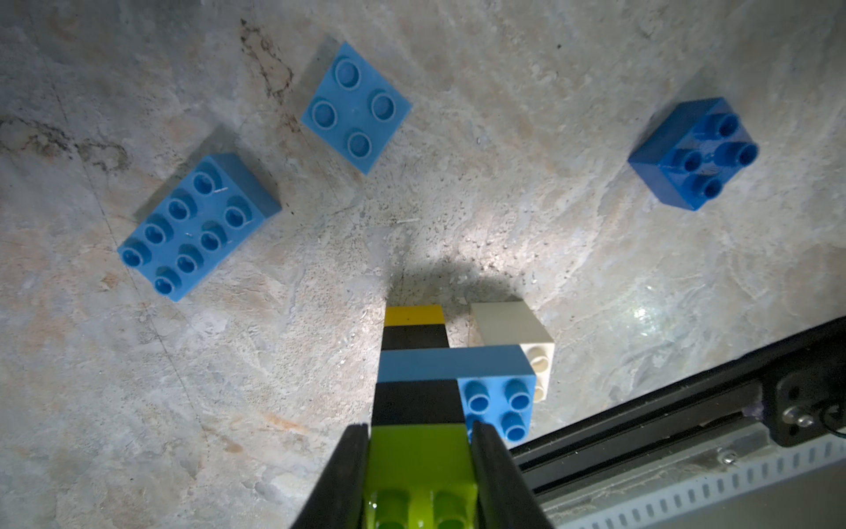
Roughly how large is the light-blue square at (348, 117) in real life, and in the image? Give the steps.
Real size ~ 2.9 cm
Edges: (327, 142), (382, 77)
Size in the image = sqrt((382 - 327)**2 + (142 - 77)**2) = 85 px
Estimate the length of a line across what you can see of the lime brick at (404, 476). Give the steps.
Real size ~ 2.6 cm
Edges: (365, 476), (475, 476)
Size in the image = 475 - 365 = 110 px
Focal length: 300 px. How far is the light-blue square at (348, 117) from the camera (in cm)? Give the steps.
Distance = focal length * real size / size in the image = 300 * 2.9 / 85 = 10.2 cm
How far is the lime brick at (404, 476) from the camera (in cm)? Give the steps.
Distance = focal length * real size / size in the image = 300 * 2.6 / 110 = 7.1 cm
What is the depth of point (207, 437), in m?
0.193
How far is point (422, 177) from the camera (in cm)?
13.4
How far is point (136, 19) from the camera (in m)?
0.110
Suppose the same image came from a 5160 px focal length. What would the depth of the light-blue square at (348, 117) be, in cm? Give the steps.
Distance = focal length * real size / size in the image = 5160 * 2.9 / 85 = 176.0 cm
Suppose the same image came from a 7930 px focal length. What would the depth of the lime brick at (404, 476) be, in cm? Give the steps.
Distance = focal length * real size / size in the image = 7930 * 2.6 / 110 = 187.4 cm
